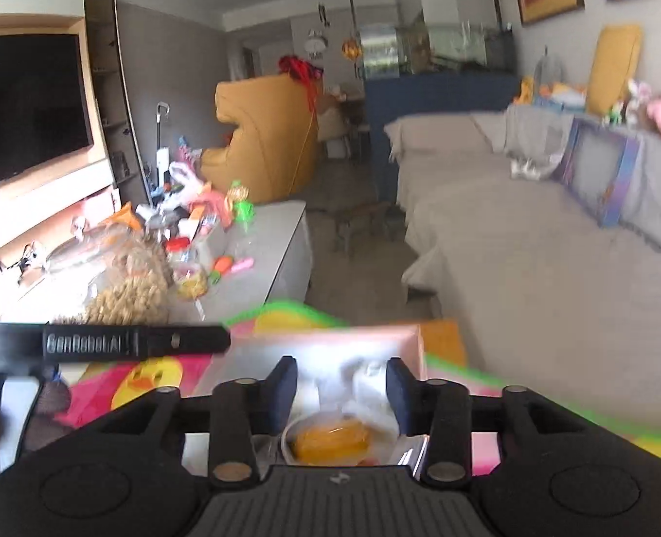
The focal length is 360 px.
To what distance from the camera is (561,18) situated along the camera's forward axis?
46.89 inches

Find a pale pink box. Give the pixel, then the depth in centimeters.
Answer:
(335, 346), 34.5 centimeters

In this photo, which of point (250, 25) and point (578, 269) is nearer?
point (578, 269)

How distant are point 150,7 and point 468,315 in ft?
13.427

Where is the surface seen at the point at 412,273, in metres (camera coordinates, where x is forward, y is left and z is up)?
(1.006, -0.230, -0.012)

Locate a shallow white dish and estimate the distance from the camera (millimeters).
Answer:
(330,438), 285 millimeters

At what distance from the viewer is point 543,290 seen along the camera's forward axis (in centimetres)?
57.6

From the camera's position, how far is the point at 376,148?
2.123 meters

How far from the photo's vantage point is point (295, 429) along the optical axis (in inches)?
11.71

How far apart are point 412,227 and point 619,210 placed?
0.689 metres

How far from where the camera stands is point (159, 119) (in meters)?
3.024

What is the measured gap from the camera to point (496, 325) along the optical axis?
52.9 cm

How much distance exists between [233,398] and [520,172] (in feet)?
4.659

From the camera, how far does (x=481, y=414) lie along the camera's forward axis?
0.272 feet

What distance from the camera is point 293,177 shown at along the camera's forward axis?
2.198m

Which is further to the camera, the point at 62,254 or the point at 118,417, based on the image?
the point at 62,254

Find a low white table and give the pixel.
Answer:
(262, 253)

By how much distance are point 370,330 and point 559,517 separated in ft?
1.012

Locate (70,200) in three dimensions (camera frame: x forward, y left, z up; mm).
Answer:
(2003, 1795, 481)

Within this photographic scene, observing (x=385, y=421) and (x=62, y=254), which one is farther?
(x=62, y=254)
